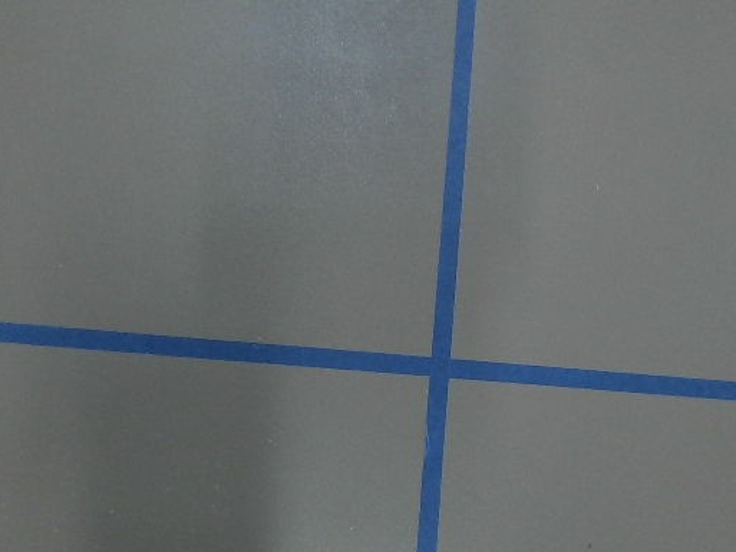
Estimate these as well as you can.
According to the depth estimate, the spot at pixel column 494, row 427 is 34.1 centimetres from the camera.
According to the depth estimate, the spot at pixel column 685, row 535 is 34.3 centimetres from the camera.
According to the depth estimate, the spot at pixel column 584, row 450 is 34.3 centimetres from the camera.
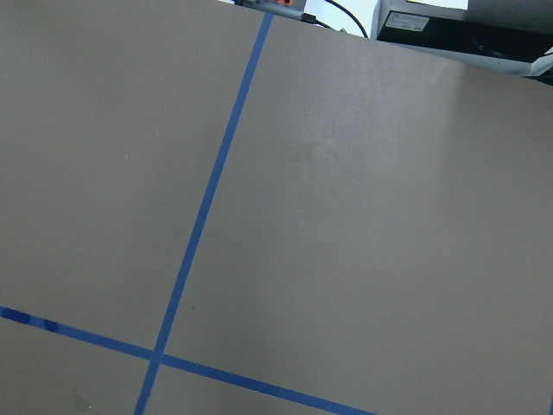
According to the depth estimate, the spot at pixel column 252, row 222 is 42.8 centimetres from the camera.
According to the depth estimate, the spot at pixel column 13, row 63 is 45.4 centimetres from the camera.
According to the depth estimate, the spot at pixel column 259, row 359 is 40.6 centimetres from the camera.
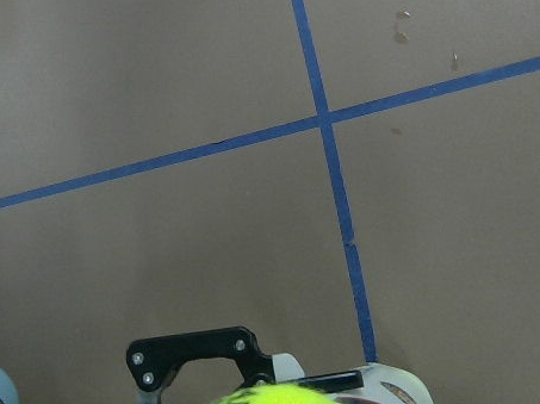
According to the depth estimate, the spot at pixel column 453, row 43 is 43.8 centimetres from the camera.
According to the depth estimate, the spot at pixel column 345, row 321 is 43.8 centimetres from the camera.
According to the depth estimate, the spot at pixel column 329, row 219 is 45.0 centimetres from the camera.
